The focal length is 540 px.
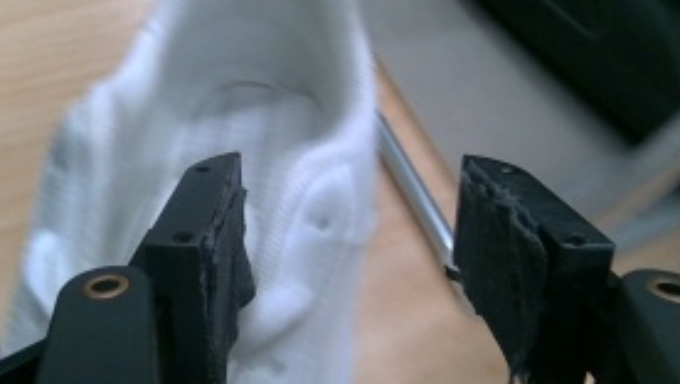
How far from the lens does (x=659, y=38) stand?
0.841 feet

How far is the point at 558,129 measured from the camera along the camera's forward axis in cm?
27.8

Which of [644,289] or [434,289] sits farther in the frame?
[434,289]

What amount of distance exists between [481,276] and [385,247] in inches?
4.91

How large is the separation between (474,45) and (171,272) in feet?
0.855

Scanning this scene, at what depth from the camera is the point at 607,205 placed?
0.851 ft

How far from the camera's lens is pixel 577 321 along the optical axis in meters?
0.080

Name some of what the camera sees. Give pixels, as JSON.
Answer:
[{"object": "shoe", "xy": [304, 267]}]

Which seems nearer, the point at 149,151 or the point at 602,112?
the point at 149,151

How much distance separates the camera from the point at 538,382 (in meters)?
0.084

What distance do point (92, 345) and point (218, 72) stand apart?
0.179 meters

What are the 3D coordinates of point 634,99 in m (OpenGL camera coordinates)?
(0.137, 0.043, -0.261)

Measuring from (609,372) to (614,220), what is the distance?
7.91 inches

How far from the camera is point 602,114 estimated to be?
0.951ft

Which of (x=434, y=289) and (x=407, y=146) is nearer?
(x=434, y=289)

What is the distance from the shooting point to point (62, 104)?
22.5 cm

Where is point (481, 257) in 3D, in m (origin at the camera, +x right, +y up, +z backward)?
(0.026, -0.012, -0.101)

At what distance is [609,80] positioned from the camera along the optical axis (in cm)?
26.7
